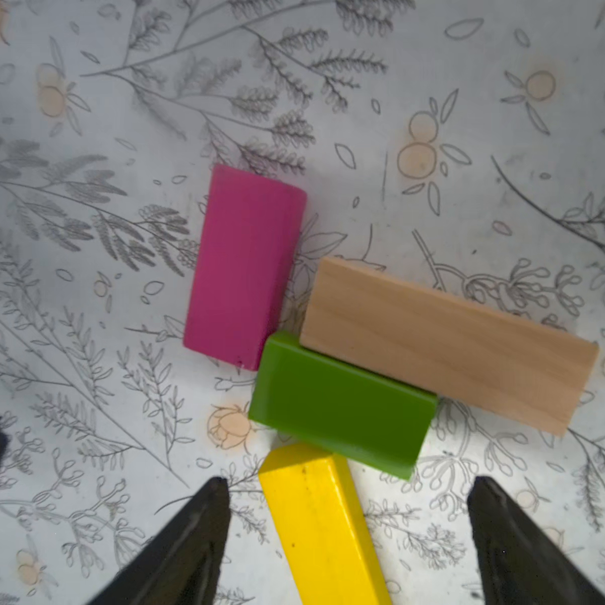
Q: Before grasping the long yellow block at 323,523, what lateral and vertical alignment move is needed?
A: Left 0.4 inches and down 1.3 inches
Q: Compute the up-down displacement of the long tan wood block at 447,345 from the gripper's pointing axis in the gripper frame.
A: Up 1.1 inches
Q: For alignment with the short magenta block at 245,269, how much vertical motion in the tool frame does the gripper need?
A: Up 1.8 inches
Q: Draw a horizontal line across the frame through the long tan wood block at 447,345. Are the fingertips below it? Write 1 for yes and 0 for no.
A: 1
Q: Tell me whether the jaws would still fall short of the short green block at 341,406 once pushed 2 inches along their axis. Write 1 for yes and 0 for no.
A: 0
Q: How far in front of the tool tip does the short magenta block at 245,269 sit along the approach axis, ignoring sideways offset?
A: 1.7 inches
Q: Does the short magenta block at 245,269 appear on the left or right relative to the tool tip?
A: Left
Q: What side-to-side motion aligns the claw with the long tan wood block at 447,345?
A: Right 1.2 inches
